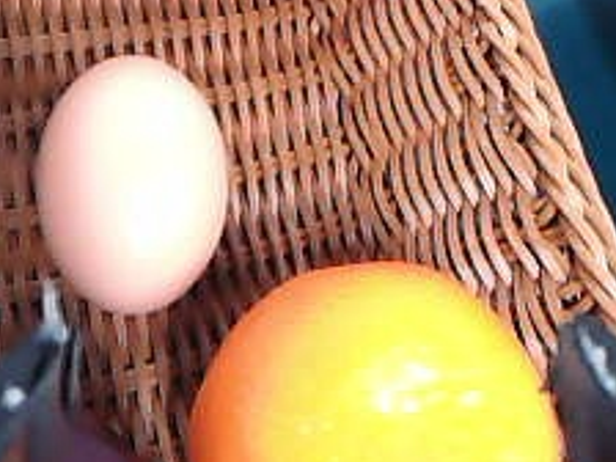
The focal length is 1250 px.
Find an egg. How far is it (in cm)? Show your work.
Pixel: (133, 155)
Opposite edges: (130, 56), (130, 312)
Apparent size = 312 - 56 = 256 px
Actual size ~ 6.0 cm
Distance from the camera = focal length * actual size / apparent size = 1250 * 6.0 / 256 = 29.3 cm
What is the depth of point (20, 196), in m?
0.31
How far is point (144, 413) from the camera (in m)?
0.30
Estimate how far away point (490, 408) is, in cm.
25.5
